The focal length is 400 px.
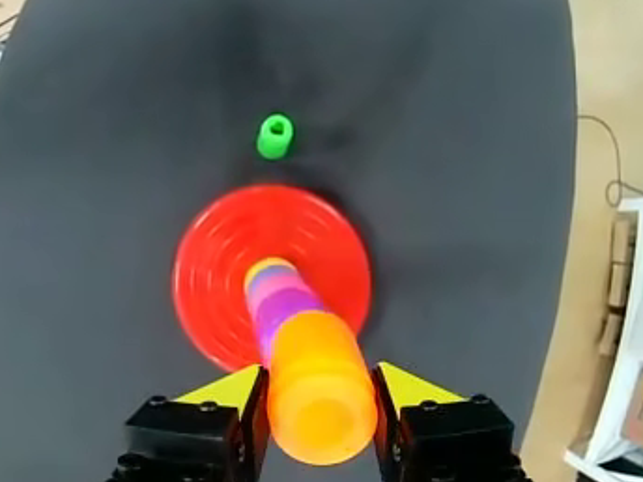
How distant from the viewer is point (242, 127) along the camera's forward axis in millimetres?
341

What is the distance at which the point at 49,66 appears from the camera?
305 mm

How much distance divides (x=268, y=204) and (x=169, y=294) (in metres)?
0.121

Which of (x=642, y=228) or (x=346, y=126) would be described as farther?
(x=642, y=228)

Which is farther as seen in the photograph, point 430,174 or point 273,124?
point 430,174

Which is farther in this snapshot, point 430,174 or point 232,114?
point 430,174

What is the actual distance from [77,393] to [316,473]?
25.6 cm

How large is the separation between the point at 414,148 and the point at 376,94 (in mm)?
64

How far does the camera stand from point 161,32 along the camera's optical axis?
324 mm

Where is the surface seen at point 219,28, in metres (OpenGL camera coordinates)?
(-0.100, 0.204, -0.334)

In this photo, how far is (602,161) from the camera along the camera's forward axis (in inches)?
48.30

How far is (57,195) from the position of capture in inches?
12.34

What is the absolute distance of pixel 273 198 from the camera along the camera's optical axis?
0.325 metres

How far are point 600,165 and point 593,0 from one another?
0.826m

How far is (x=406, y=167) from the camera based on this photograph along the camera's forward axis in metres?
0.366

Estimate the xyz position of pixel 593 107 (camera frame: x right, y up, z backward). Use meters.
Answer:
(1.067, 0.519, -1.221)

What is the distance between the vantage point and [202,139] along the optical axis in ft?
1.101
